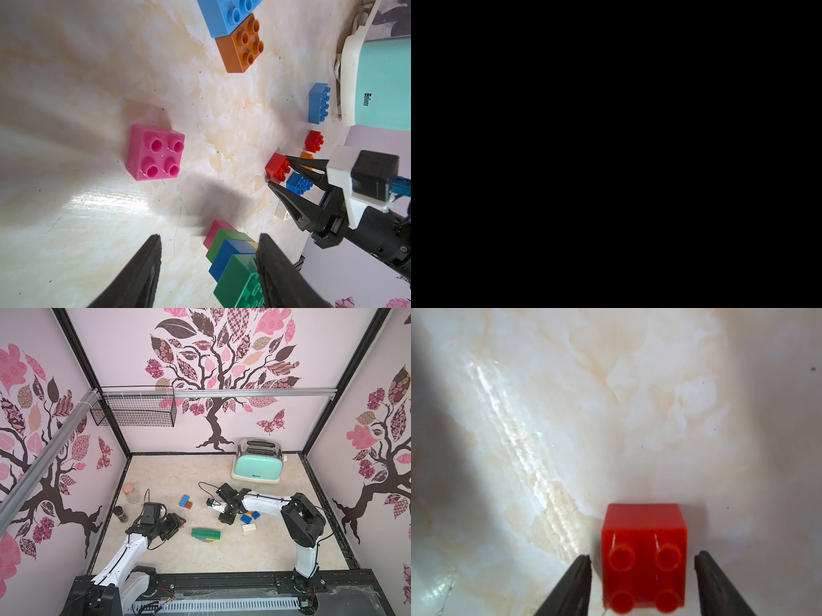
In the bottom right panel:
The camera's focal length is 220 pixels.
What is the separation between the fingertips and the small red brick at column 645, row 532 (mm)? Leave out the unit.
25
